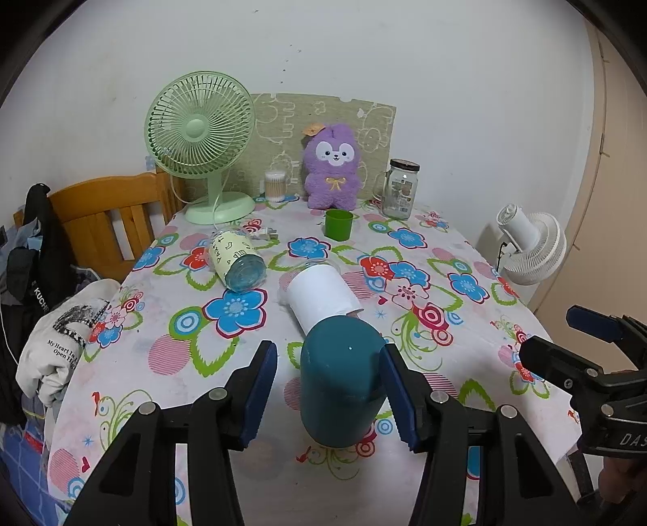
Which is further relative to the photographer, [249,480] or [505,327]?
[505,327]

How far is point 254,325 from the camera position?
28.4 centimetres

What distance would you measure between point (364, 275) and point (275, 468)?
29.2 cm

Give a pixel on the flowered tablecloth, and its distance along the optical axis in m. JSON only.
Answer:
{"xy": [464, 251], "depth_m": 0.488}

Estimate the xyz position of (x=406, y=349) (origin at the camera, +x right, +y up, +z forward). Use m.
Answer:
(0.095, -0.079, 0.272)

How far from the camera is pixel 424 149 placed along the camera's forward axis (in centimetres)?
61.2

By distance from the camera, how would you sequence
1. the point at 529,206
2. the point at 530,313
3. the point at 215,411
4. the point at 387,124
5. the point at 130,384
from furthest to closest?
the point at 529,206
the point at 387,124
the point at 530,313
the point at 130,384
the point at 215,411

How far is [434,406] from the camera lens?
0.07 meters

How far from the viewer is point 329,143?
525 mm

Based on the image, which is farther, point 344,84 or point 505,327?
point 344,84

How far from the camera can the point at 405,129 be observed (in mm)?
571

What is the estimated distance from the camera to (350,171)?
0.55 m

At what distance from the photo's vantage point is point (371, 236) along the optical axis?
49.3 centimetres

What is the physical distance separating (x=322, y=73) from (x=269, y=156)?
0.27 meters

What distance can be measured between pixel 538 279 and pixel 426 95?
0.67 metres

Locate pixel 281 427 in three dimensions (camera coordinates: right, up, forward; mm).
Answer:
(-39, -128, 190)

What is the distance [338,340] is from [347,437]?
79 millimetres

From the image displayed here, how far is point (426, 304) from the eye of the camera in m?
0.33

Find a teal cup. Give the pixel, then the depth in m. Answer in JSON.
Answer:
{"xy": [342, 380], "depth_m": 0.119}
